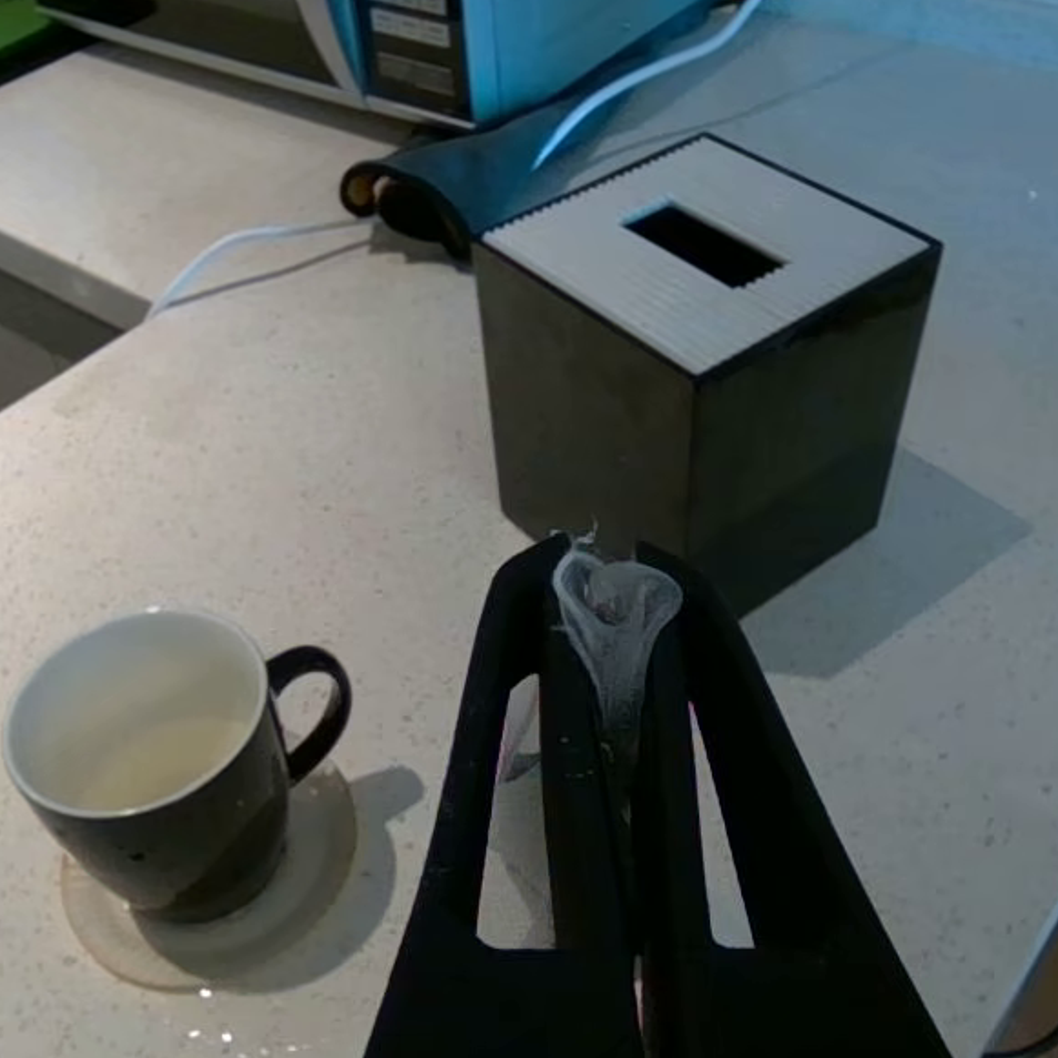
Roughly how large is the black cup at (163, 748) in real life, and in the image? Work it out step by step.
True size ≈ 10.0 cm
Edge pixels: (25, 681), (287, 808)
Size in the image = √((287 - 25)² + (808 - 681)²) = 291 px
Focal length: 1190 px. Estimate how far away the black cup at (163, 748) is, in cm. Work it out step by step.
Distance = focal length × true size / size in the image = 1190 × 10.0 / 291 = 40.9 cm
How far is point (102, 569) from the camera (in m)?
0.569
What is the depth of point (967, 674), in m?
0.491
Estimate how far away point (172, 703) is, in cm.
41.6
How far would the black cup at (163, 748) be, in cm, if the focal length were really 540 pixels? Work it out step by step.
Distance = focal length × true size / size in the image = 540 × 10.0 / 291 = 18.6 cm
